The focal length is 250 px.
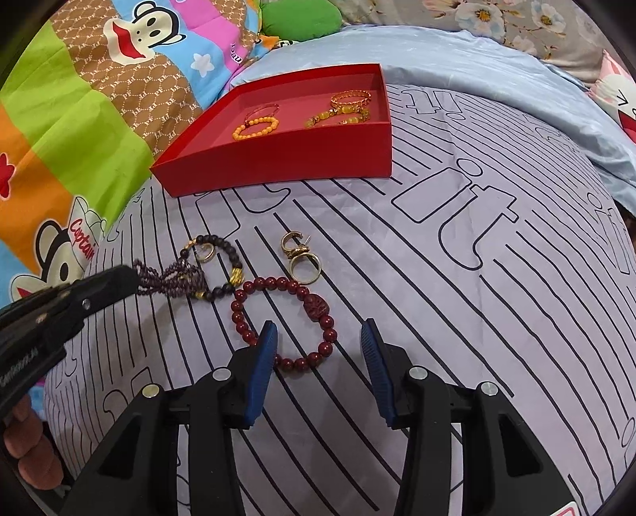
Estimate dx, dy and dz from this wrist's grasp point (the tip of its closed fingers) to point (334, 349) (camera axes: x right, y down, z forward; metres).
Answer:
(0.007, 0.008, 0.000)

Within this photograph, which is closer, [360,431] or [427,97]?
[360,431]

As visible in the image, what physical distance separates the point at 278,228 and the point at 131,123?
366 millimetres

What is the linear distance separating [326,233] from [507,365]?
0.477 ft

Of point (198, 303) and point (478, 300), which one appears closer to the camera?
point (478, 300)

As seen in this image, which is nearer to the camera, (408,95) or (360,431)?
(360,431)

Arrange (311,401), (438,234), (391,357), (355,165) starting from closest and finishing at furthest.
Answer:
1. (391,357)
2. (311,401)
3. (438,234)
4. (355,165)

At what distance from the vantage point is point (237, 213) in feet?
0.662

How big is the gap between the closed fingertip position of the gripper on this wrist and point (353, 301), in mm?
28

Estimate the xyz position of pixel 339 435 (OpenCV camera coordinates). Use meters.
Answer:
(0.010, 0.085, 0.104)

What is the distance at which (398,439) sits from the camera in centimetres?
9.6

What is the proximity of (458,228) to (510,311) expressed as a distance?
0.224 ft

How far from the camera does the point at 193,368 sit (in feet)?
0.449

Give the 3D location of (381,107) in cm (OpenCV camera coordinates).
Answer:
(7.8, -19.9, 25.4)

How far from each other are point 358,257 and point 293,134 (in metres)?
0.101

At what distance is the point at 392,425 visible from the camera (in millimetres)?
64

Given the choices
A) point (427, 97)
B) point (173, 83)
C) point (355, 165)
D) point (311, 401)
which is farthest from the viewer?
point (173, 83)

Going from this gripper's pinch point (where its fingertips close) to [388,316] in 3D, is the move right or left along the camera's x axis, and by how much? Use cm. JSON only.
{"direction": "right", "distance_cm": 3.8}

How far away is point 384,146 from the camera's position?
0.523 feet

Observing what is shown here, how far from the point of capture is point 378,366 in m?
0.088

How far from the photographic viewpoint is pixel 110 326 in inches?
6.70

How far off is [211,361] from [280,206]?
0.128 m

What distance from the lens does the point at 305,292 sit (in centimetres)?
14.7

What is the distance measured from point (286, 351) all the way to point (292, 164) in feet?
0.469

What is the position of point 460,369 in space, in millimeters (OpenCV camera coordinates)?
(75, 54, 107)

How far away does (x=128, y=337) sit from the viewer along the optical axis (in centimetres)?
16.0

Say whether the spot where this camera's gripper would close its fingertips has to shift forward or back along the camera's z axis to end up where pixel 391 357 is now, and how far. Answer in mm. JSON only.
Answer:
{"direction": "back", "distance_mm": 41}
